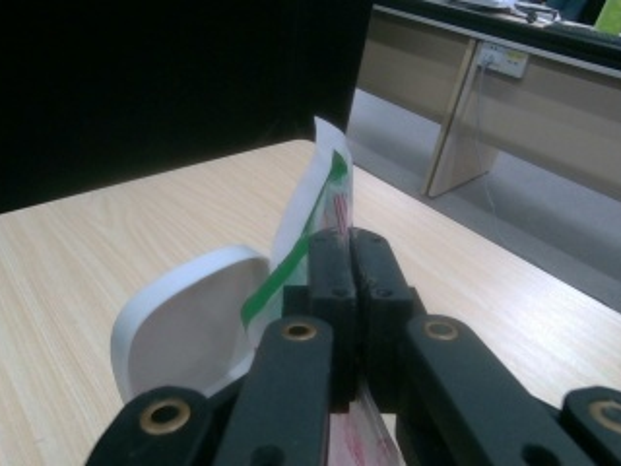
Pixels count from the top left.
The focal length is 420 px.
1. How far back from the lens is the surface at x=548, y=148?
1.61 meters from the camera.
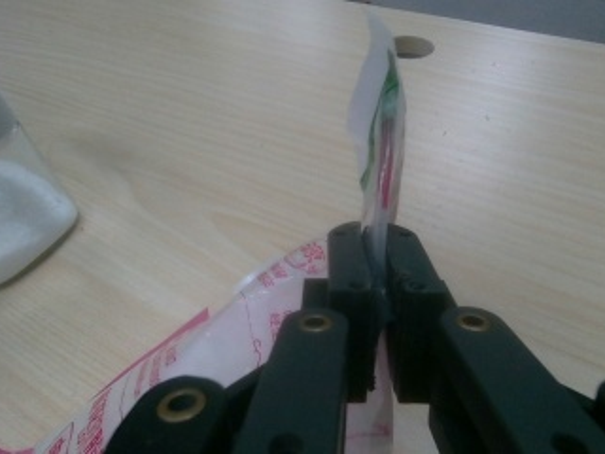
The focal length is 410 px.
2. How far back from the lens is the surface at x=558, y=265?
0.21 meters from the camera.
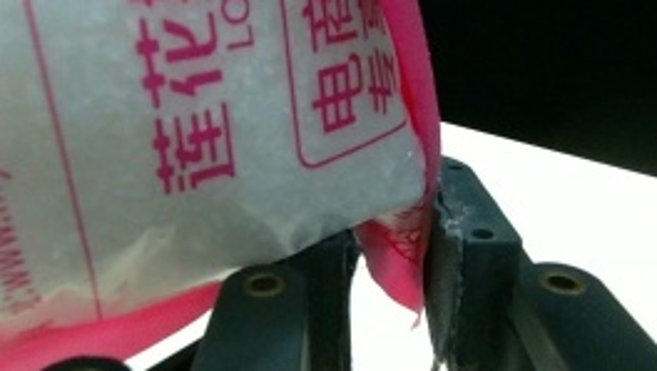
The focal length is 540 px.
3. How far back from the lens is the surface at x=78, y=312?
0.07 meters from the camera.
